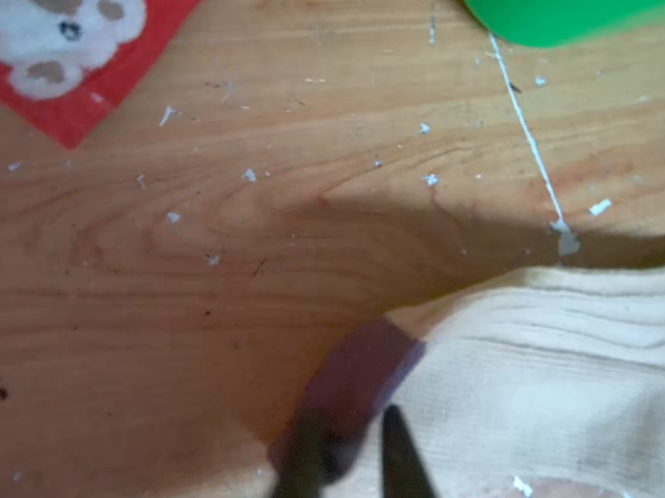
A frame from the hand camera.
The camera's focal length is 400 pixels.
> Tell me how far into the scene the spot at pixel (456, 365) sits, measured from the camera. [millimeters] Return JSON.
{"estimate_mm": 133}
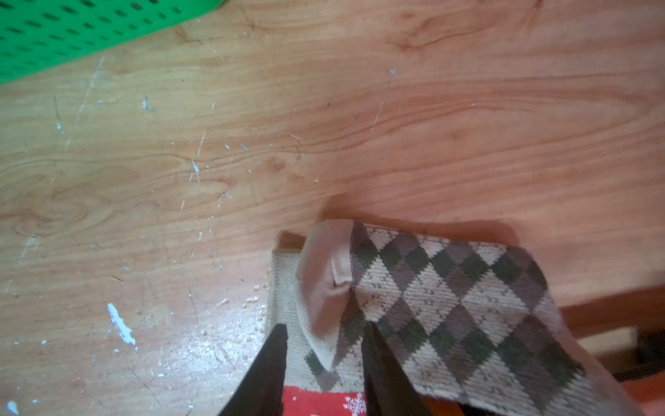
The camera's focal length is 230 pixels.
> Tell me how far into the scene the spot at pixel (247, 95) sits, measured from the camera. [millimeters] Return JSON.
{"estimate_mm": 132}
